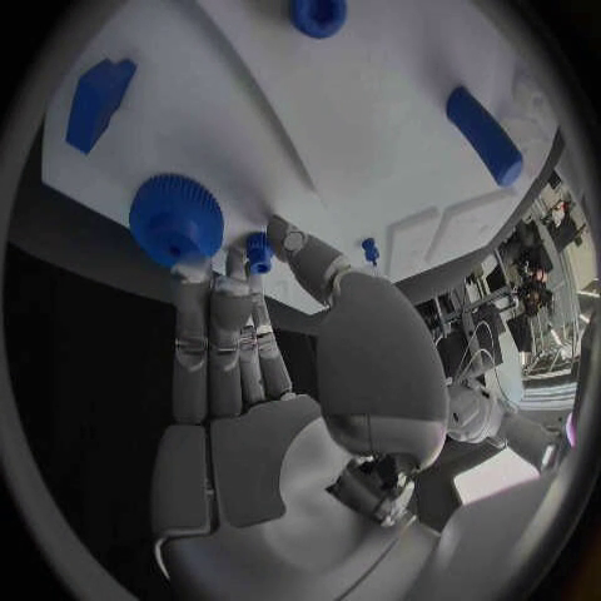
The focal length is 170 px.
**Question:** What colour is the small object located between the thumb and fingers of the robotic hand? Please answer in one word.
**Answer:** Blue

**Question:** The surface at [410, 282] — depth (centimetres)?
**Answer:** approx. 30.3 cm

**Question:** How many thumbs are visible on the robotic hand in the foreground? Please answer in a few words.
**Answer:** One thumb

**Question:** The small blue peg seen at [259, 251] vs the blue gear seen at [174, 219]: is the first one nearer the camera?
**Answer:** no

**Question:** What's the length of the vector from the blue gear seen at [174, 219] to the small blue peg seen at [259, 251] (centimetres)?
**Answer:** approx. 5.8 cm

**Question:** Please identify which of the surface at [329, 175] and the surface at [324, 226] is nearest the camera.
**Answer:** the surface at [329, 175]

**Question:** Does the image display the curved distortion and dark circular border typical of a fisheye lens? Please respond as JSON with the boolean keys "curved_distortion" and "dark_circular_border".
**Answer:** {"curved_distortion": true, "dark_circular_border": true}

